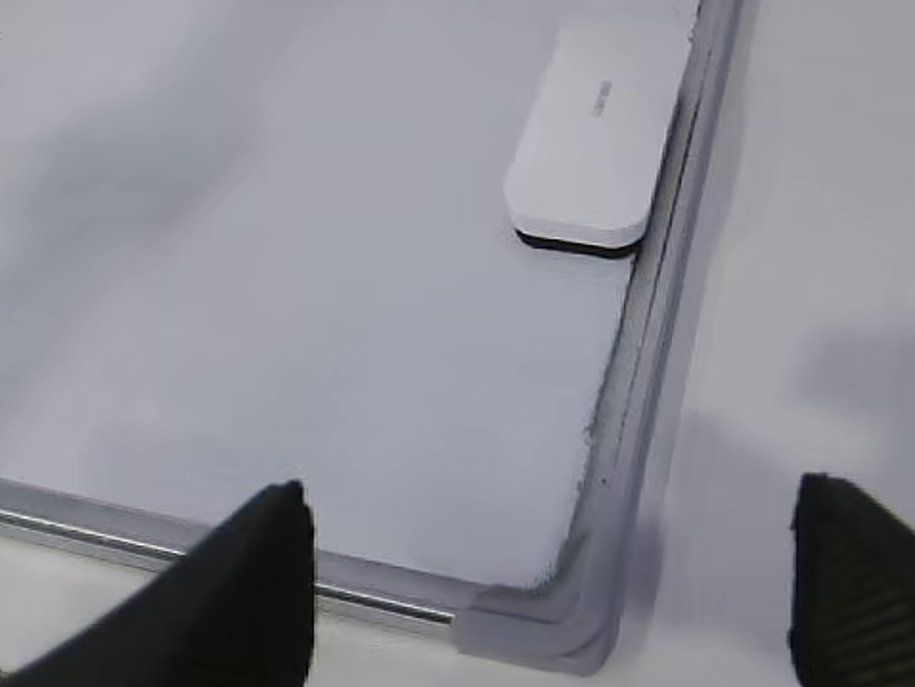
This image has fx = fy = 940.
Q: Between saying the eraser is on the photo's right and saying it is on the photo's left, which is the mistake, the first or the second?
A: the second
Q: Looking at a transparency of this image from its reverse side, is the eraser to the left or right?
A: left
